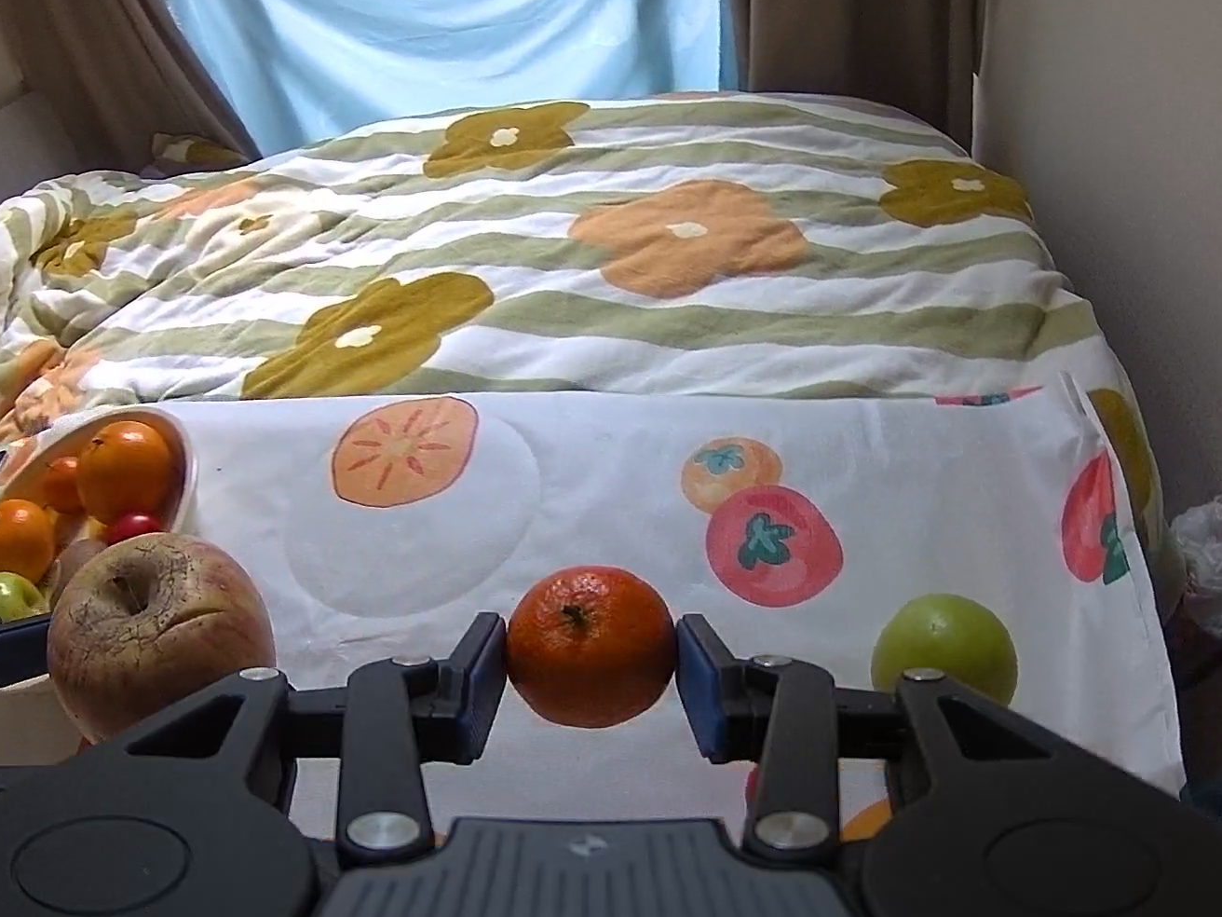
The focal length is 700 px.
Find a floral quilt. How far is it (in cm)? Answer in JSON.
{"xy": [537, 284], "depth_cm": 75.9}
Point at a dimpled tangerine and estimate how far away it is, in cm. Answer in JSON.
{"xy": [590, 645], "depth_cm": 12.3}
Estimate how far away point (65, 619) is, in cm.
14.3
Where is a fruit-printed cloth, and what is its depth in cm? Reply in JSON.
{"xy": [603, 488], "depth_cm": 32.0}
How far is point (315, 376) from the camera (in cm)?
70.6
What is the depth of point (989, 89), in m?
1.006
